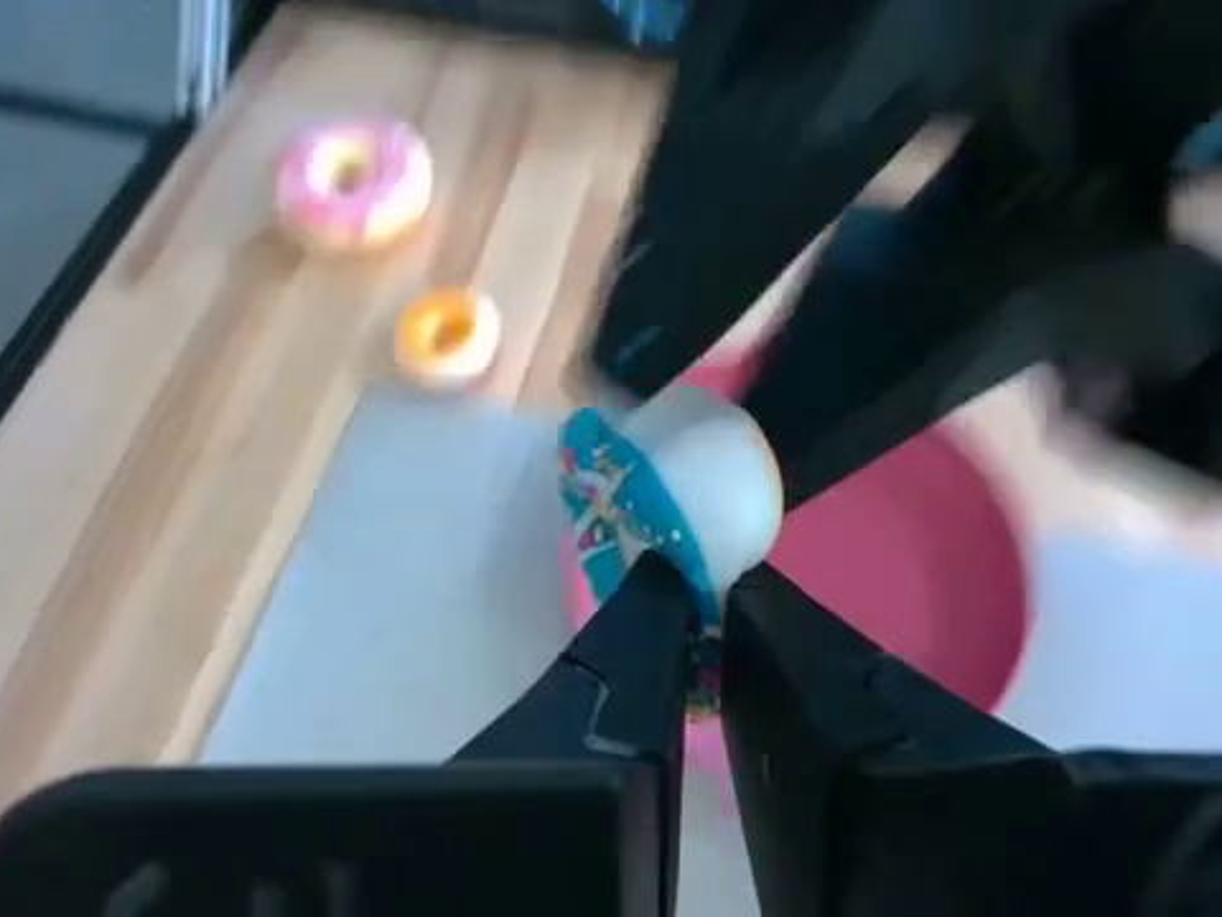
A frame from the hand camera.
The small donut @ (360, 169) is approximately 8.0 cm in width.
Judging by eye, the small donut @ (360, 169) is 44.7 cm from the camera.
